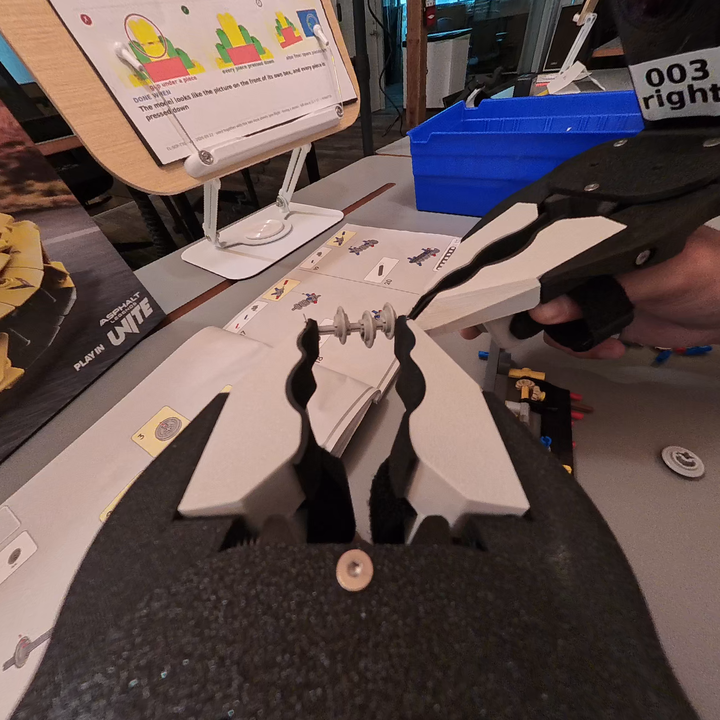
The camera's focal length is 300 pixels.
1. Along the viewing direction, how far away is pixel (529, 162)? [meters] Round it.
The depth is 0.35 m.
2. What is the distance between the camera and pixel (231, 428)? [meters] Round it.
0.08 m from the camera.
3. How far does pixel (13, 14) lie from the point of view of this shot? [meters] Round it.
Roughly 0.21 m.
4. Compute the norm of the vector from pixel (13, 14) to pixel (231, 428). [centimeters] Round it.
It comes to 36 cm.
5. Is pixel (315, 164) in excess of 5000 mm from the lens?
No.
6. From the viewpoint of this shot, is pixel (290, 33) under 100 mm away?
No.
